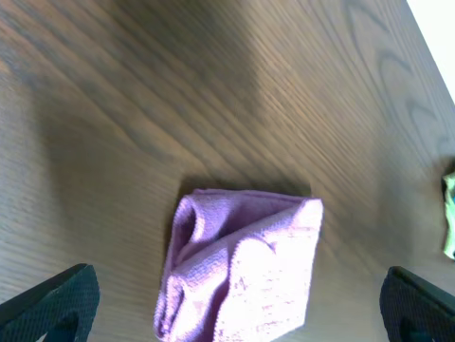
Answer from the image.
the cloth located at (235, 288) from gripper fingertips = 4.6 inches
